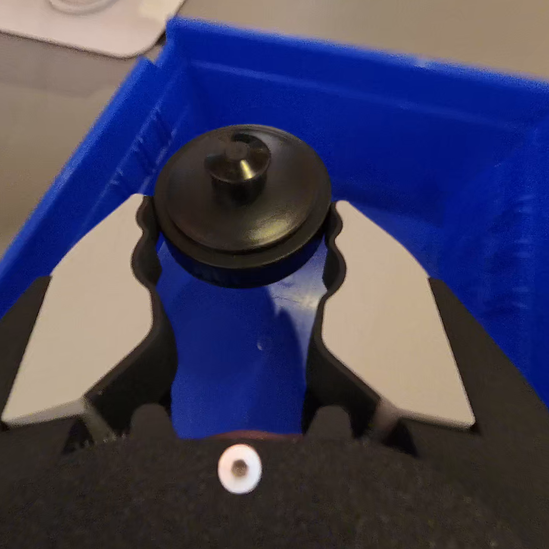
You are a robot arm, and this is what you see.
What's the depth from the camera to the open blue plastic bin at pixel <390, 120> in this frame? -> It's 19.9 centimeters away.
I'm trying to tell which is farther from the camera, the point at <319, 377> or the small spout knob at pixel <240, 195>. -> The small spout knob at pixel <240, 195> sits farther back.
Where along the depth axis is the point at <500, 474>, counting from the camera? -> Its depth is about 6.1 centimeters.
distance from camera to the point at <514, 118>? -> 17.8 centimeters from the camera.
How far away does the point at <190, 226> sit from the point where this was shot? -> It's about 11.0 centimeters away.
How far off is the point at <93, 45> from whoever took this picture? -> It's 30.0 centimeters away.
